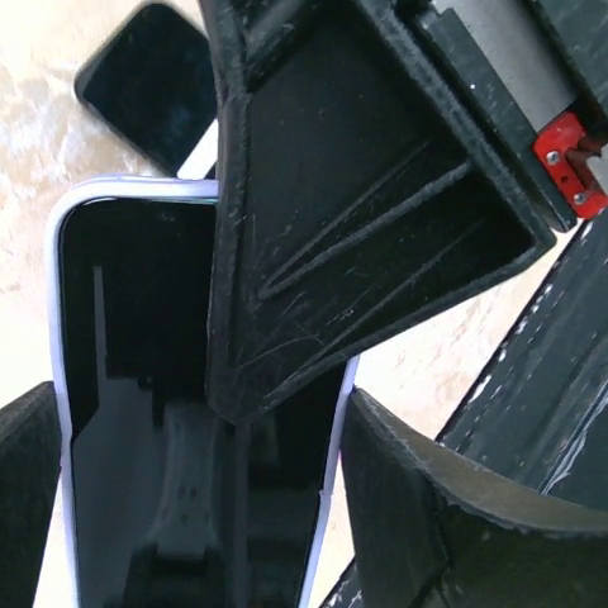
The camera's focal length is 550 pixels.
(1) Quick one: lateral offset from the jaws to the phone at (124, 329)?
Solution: 0.7 inches to the left.
